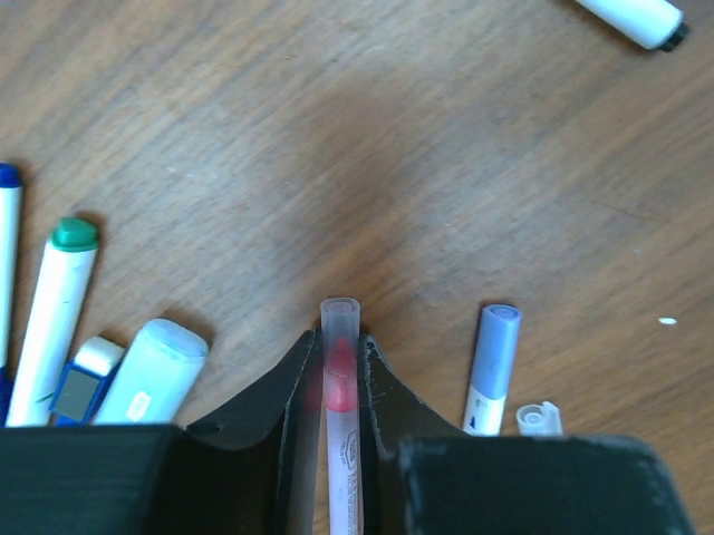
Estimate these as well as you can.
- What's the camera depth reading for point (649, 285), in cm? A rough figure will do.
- 14 cm.
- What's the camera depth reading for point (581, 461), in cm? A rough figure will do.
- 3 cm.
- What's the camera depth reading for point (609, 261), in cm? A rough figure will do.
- 14 cm.
